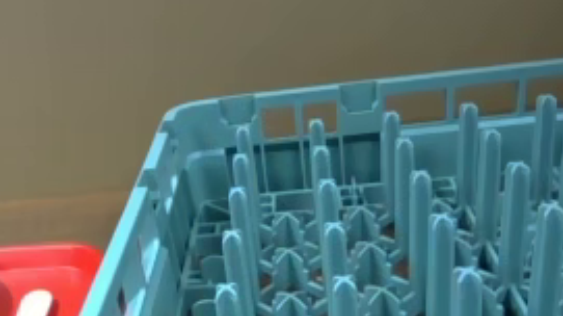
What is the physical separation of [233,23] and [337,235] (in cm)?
23.9

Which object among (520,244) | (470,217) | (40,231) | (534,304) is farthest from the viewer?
(40,231)

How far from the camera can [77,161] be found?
2.049 feet

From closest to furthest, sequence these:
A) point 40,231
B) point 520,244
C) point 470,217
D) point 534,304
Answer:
point 534,304
point 520,244
point 470,217
point 40,231

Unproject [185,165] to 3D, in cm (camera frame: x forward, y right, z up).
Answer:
(52.2, -7.5, -0.6)

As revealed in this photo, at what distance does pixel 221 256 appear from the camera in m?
0.461

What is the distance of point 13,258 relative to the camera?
1.675ft

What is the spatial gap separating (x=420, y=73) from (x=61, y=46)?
0.305 meters

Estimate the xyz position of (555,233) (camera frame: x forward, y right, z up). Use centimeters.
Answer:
(35.4, 13.6, -3.9)

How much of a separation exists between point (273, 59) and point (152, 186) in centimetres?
21.1

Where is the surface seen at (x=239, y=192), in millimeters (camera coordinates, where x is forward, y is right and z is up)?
(419, -27, -22)

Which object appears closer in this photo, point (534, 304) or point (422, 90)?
point (534, 304)

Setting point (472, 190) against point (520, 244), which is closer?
point (520, 244)

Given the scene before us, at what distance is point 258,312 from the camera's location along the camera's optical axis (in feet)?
1.385

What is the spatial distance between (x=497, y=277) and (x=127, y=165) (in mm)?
345

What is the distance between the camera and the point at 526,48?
0.588 metres

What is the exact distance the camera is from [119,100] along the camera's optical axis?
60.3cm

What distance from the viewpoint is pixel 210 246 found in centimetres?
49.5

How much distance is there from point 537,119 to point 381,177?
0.117 metres

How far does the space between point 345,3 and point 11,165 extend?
1.124 ft

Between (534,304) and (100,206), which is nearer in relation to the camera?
(534,304)

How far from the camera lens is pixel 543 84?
1.795 ft

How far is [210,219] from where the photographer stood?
530mm
